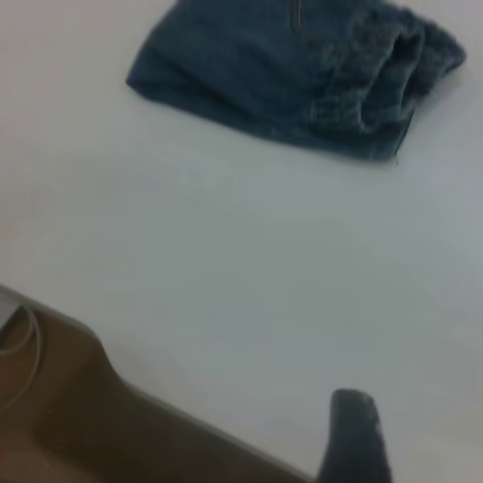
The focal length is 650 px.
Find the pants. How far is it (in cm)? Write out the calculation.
Pixel: (295, 76)
Endpoints: (150, 32), (429, 92)
Apparent span = √((429 - 150)² + (92 - 32)²) = 285 px
True span ≈ 26.9 cm
Distance from the camera = focal length · true span / apparent span = 650 · 26.9 / 285 = 61.4 cm
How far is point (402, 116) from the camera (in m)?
0.55
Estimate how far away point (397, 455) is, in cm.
42.9
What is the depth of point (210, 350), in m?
0.47
